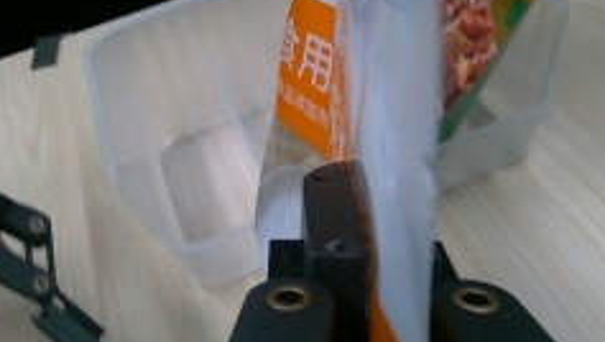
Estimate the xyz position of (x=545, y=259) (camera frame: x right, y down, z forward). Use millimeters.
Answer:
(125, 45, 288)

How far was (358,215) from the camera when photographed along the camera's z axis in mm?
88

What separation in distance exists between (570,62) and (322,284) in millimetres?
368

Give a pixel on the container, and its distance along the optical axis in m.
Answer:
[187,139], 0.381 m

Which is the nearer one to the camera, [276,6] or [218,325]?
[218,325]

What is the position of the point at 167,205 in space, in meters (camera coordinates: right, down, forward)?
(-0.085, 0.021, 0.346)

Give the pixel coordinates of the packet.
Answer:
(366, 52)

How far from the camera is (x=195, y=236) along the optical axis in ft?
1.077

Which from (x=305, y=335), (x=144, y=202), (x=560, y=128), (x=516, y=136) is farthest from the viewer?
(x=560, y=128)

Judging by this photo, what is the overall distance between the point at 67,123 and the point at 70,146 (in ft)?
0.089

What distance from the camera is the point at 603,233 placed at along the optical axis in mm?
293

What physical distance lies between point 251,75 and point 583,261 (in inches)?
8.94

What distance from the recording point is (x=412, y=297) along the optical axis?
0.067m

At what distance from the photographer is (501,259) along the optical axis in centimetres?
29.1

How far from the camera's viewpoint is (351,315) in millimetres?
79

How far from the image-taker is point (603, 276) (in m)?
0.277

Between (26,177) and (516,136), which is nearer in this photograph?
(516,136)

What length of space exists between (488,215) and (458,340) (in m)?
0.261

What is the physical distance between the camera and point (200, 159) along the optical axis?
1.210 ft
